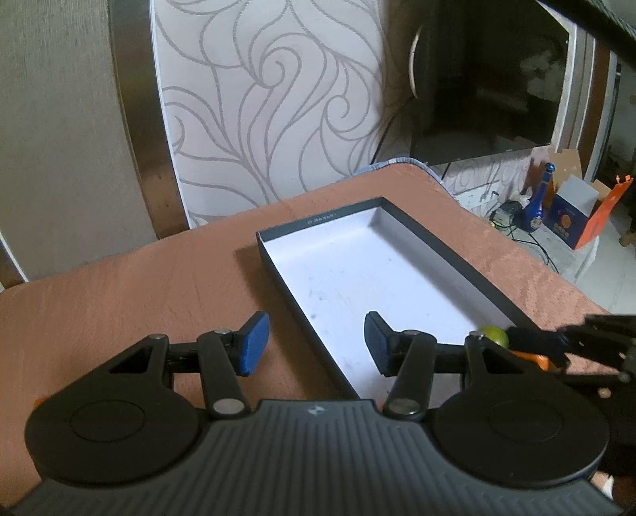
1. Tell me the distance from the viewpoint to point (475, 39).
approx. 17.9 inches
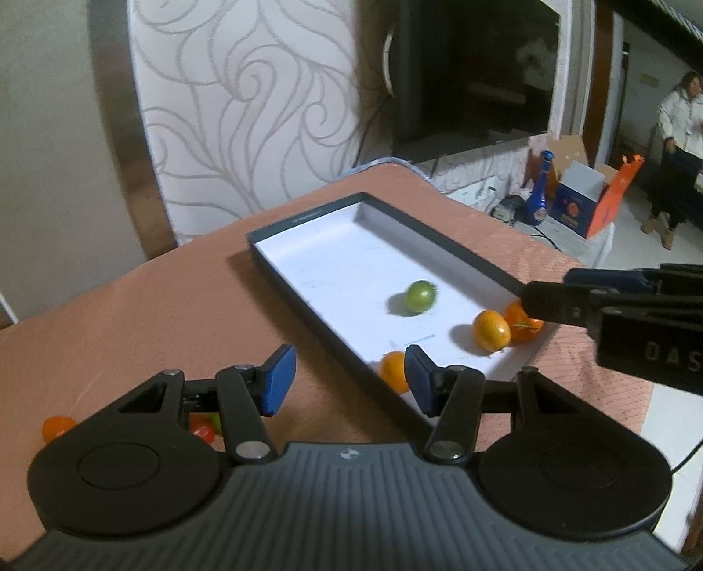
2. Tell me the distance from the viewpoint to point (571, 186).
approx. 43.5 inches
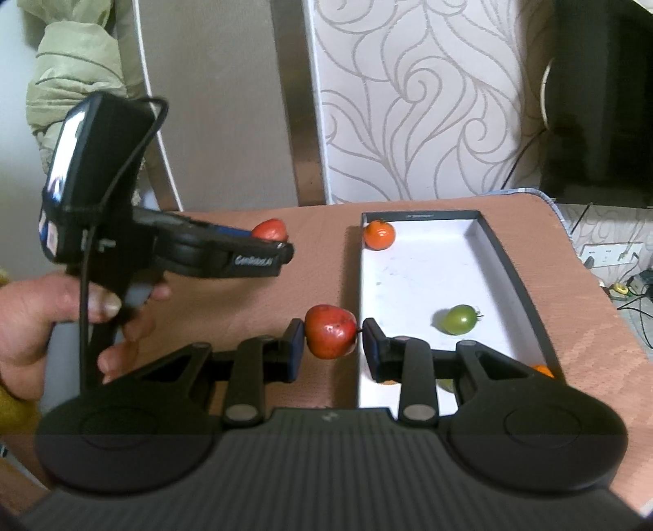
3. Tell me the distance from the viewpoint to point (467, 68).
approx. 18.2 inches
